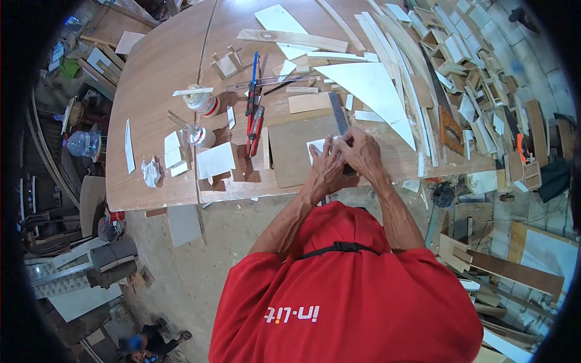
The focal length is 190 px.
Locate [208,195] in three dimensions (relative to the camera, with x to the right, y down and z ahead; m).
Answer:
(-0.308, 0.025, 0.568)

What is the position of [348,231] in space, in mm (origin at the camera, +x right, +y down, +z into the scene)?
(110, 101, 414)

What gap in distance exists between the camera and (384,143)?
1.729 feet

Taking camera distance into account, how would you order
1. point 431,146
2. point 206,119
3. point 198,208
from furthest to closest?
point 198,208 → point 206,119 → point 431,146

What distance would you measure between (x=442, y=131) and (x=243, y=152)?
0.64 m

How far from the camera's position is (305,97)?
20.58 inches

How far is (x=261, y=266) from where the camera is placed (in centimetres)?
31.1

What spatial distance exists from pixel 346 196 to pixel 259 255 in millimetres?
1051

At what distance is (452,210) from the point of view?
124.5 cm

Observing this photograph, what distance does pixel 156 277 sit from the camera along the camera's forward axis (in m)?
1.40

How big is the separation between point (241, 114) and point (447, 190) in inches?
61.58

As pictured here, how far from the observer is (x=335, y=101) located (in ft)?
1.67

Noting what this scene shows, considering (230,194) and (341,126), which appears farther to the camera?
(230,194)

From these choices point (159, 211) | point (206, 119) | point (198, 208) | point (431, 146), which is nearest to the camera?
point (431, 146)

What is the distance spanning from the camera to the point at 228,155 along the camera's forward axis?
1.642ft

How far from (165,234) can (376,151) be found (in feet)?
6.21

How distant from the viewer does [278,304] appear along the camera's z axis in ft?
0.70

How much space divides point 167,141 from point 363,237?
2.325ft

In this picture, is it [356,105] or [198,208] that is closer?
[356,105]

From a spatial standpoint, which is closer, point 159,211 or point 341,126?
point 341,126

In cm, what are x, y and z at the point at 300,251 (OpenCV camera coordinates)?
(-0.1, 14.4, 40.3)

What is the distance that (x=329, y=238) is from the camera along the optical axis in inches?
15.99

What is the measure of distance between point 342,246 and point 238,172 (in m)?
0.37
